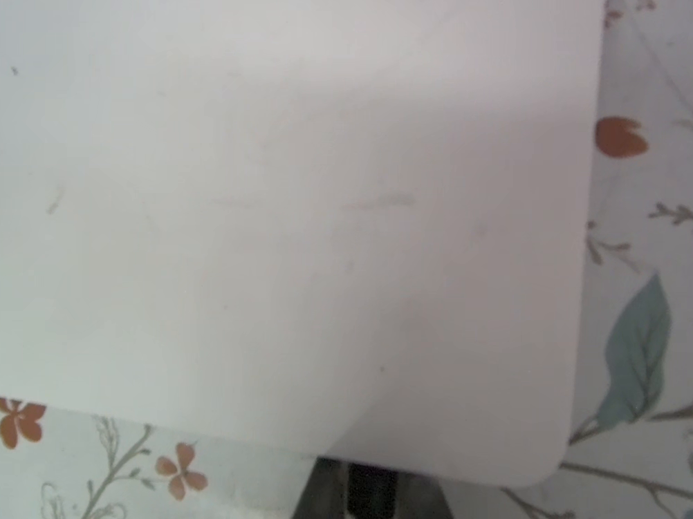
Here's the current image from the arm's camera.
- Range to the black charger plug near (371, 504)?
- 94 mm
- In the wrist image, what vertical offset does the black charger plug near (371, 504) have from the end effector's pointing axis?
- 3 mm down
